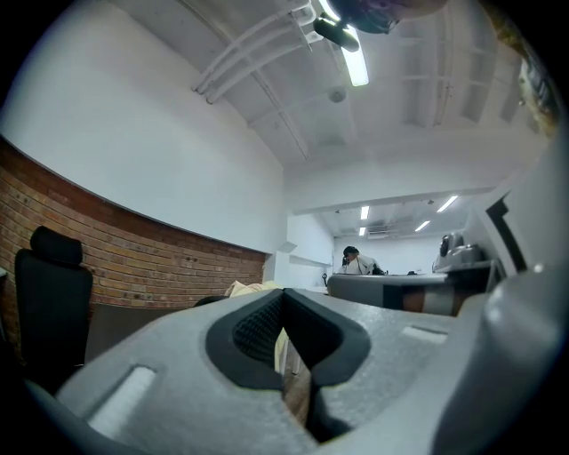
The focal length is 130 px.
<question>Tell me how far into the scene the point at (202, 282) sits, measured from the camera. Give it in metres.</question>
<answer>Close to 1.143m.</answer>
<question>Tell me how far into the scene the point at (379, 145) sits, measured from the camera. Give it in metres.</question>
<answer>Close to 1.729m.</answer>
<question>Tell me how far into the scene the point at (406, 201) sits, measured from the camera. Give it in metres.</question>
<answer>Close to 1.541m.</answer>
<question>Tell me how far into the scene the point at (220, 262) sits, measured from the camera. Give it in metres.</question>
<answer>Close to 1.359m.</answer>
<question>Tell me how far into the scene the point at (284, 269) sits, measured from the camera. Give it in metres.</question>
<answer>Close to 2.140m.</answer>
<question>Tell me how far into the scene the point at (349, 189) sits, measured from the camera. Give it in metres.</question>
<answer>Close to 1.827m.</answer>
